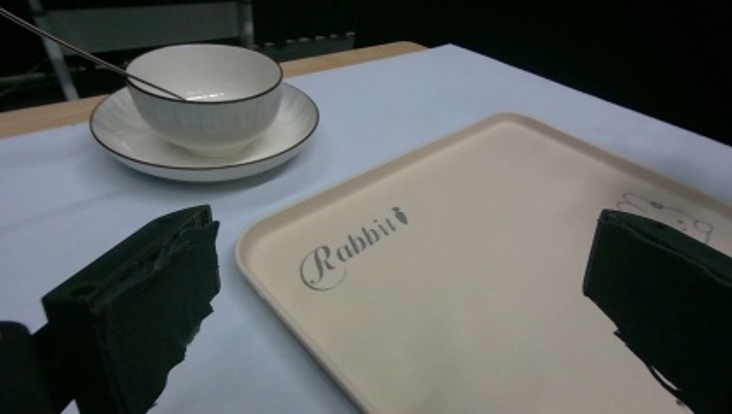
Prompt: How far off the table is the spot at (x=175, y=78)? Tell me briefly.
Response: Its height is 5.4 centimetres.

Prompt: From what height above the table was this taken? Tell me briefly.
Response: The camera is at 18.6 centimetres.

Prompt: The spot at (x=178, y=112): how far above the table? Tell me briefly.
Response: Its height is 6.1 centimetres.

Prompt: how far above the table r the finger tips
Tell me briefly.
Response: I'd estimate 11.0 centimetres.

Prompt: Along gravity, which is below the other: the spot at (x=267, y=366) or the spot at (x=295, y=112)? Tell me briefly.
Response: It's the spot at (x=267, y=366).

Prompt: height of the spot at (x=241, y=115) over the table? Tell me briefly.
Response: Its height is 5.7 centimetres.

